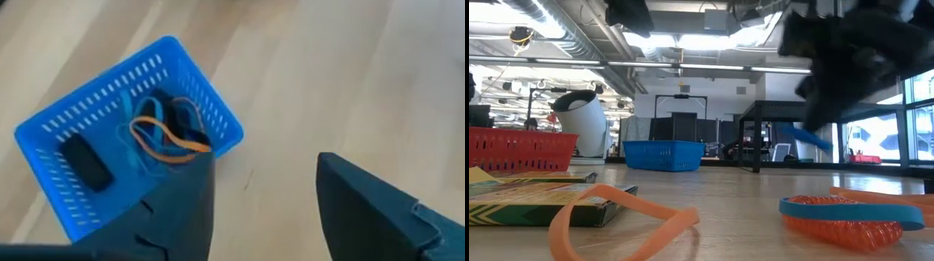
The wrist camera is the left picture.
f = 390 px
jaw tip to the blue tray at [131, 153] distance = 0.249 meters.
